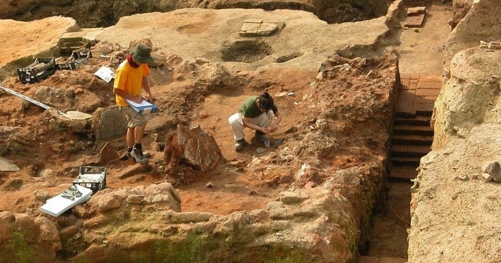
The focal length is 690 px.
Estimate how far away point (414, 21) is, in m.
12.266
